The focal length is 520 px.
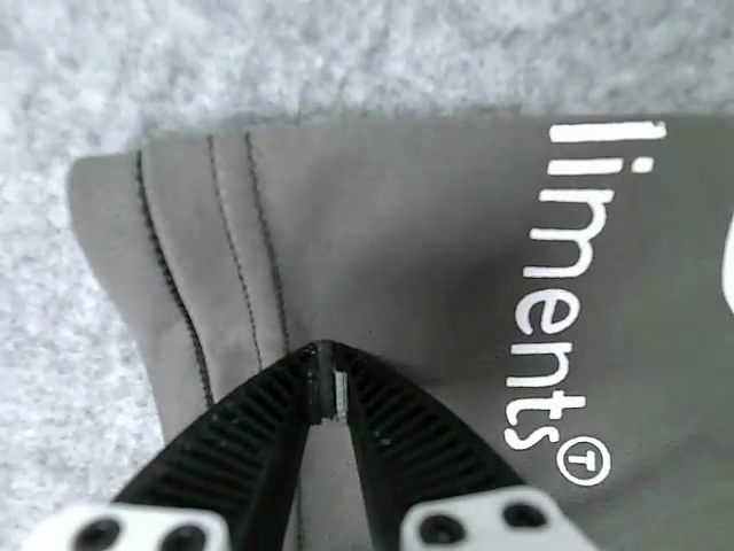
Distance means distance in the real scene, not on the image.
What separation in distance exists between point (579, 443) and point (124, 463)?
0.379ft

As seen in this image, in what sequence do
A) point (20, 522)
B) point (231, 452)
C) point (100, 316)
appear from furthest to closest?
point (20, 522), point (100, 316), point (231, 452)

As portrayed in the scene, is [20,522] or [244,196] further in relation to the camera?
[20,522]

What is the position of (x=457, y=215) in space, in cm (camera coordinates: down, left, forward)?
(-1.1, -2.1, 10.4)

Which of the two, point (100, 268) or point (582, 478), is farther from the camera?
point (582, 478)

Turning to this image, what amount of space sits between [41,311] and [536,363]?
0.11m

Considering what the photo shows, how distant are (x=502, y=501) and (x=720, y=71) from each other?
8.7cm

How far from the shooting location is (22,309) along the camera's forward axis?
0.12 metres

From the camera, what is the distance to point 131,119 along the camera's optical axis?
0.325ft

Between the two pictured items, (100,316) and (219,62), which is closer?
(219,62)

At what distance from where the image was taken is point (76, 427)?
5.21 inches

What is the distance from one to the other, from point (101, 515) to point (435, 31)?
0.09 meters

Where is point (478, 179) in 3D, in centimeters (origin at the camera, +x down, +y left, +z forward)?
(-1.8, -2.4, 10.1)

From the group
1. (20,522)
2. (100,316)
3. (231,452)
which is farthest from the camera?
(20,522)

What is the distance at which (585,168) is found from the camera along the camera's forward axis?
100mm

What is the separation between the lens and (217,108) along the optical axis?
0.322ft

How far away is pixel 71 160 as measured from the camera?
4.04 inches

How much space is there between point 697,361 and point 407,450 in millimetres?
73

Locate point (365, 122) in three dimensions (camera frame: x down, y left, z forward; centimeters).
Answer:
(-2.8, -0.2, 9.9)

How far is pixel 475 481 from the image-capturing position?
0.08 meters

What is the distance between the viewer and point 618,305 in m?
0.11

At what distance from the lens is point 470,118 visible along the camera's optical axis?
98mm

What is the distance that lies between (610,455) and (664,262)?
1.97 inches
